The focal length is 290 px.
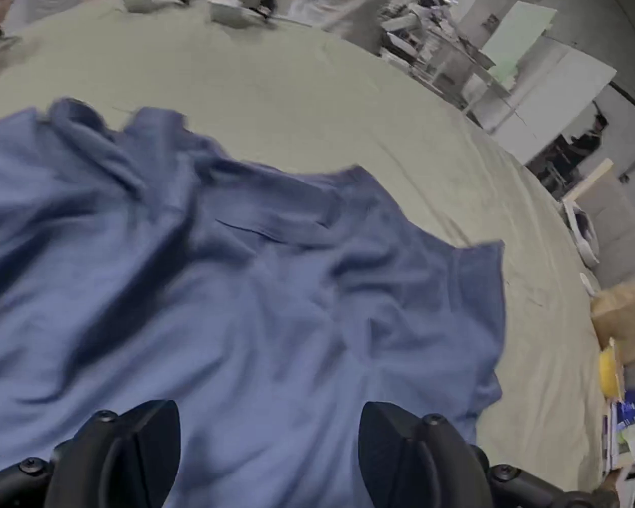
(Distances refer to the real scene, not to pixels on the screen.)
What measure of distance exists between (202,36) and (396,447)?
0.535 m

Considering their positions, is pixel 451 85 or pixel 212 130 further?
pixel 451 85

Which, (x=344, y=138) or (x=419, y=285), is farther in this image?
(x=344, y=138)

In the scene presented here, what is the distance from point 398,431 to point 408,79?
90.5 centimetres

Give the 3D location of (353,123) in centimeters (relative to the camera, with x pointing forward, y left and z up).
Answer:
(34.9, -5.0, 16.8)

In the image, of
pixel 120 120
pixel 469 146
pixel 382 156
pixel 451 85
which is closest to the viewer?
pixel 120 120

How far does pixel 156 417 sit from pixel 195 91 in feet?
0.973

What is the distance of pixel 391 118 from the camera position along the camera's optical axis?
0.432 meters

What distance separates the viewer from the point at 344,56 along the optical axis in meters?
0.574

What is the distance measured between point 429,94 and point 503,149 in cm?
37.4

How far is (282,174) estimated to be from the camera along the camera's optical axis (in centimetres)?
21.5

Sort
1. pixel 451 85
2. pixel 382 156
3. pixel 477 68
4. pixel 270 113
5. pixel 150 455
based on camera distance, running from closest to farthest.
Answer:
pixel 150 455
pixel 270 113
pixel 382 156
pixel 477 68
pixel 451 85

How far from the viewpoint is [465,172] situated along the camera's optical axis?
0.469 meters

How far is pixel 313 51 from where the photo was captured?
0.502 m

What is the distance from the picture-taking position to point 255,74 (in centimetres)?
32.3

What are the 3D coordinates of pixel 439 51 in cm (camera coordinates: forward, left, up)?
(317.1, -178.4, 280.2)

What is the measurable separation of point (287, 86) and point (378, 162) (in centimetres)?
15.6

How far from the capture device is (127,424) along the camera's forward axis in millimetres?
50

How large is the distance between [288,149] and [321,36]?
618mm

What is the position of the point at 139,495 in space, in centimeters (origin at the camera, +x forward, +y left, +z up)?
(4.2, 4.0, -5.7)

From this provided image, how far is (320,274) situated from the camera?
190 millimetres

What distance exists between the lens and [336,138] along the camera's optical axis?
30.3cm

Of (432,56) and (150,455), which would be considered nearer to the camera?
(150,455)
